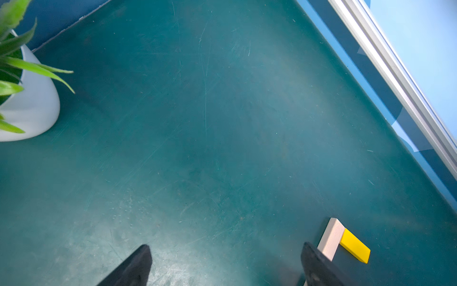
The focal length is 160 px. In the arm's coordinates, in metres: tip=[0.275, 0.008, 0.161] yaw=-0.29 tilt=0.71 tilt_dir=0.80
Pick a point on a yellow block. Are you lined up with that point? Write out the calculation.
Yellow block: at (350, 242)
Where the gripper would land if lowered vertically: (188, 200)
Gap right in the image ≈ 0.314 m
Gap up in the image ≈ -0.091 m
Image right, in the arm's axes = (cos(yaw), sin(yaw)) = (cos(-0.29), sin(-0.29)) = (0.958, -0.286)
Image up, in the arm's axes = (-sin(yaw), cos(yaw)) = (0.286, 0.958)
Move = gap right * image right + gap up * image up = 0.314 * (0.958, -0.286) + (-0.091) * (0.286, 0.958) = (0.275, -0.177) m
Target = tip + move = (0.275, 0.008) + (0.275, -0.177) = (0.550, -0.169) m
Length of the move = sqrt(0.275^2 + (-0.177)^2) = 0.327 m
Lined up (within 0.02 m)? 0.327 >= 0.02, so no
